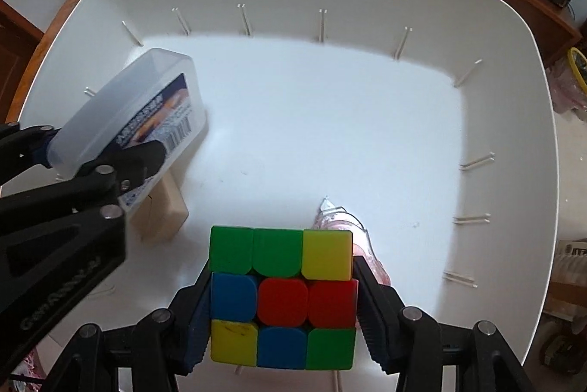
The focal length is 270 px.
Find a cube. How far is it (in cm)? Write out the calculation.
Pixel: (282, 294)
Opposite edges: (257, 301), (307, 303)
Size in the image = √((307 - 257)² + (303 - 301)²) = 50 px
True size ≈ 1.8 cm
Depth = focal length · true size / size in the image = 270 · 1.8 / 50 = 9.7 cm
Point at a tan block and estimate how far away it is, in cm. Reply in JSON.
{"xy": [161, 212], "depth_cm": 14.3}
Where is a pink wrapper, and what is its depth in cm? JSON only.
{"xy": [338, 221], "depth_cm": 14.6}
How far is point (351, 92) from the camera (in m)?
0.16
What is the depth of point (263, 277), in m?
0.09
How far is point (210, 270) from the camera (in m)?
0.10
